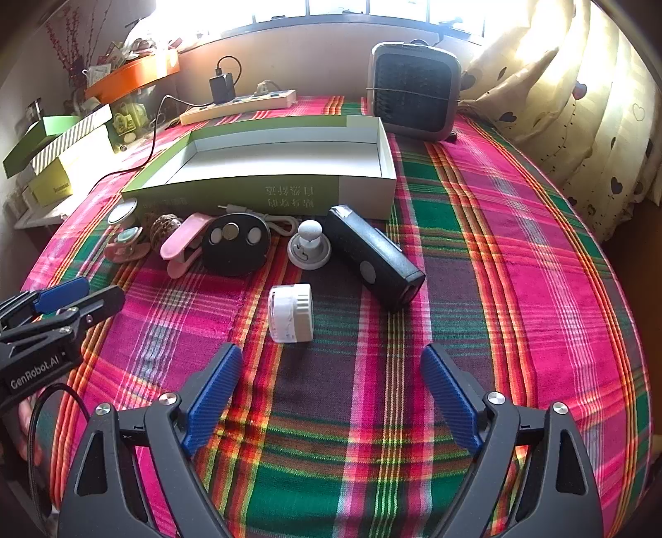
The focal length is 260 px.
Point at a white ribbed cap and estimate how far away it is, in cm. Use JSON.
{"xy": [290, 303], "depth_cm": 10.9}
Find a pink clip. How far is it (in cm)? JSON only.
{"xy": [189, 234], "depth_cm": 14.7}
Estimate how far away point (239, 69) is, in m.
0.462
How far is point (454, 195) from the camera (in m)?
0.204
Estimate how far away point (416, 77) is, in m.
0.221
